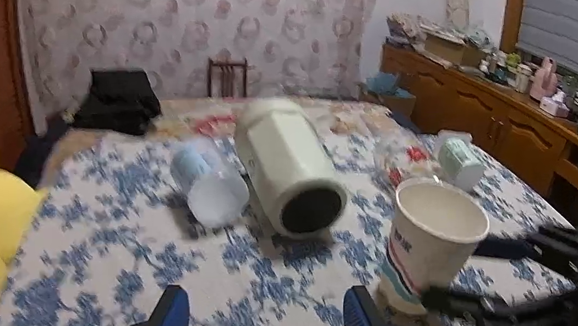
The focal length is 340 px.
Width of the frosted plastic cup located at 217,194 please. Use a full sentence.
To fit around the frosted plastic cup located at 217,194, the fingers should spread 5.1 centimetres.

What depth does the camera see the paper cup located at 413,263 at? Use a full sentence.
The paper cup located at 413,263 lies at roughly 20.5 centimetres from the camera.

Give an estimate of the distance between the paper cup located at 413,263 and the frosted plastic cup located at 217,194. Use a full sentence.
Measured in 3D, the distance from the paper cup located at 413,263 to the frosted plastic cup located at 217,194 is 17.1 centimetres.

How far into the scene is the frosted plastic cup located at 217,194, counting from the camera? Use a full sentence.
The frosted plastic cup located at 217,194 has a depth from the camera of 29.1 centimetres.

